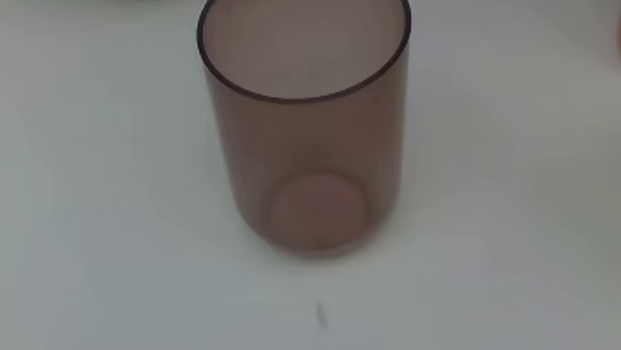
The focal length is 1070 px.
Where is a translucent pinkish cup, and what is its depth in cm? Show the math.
Position in the image: (304, 36)
Edges: (214, 105), (403, 105)
Apparent size = 403 - 214 = 189 px
Actual size ~ 6.1 cm
Depth = focal length * actual size / apparent size = 1070 * 6.1 / 189 = 34.5 cm
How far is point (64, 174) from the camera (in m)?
0.433
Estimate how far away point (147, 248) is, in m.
0.408
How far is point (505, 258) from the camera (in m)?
0.390
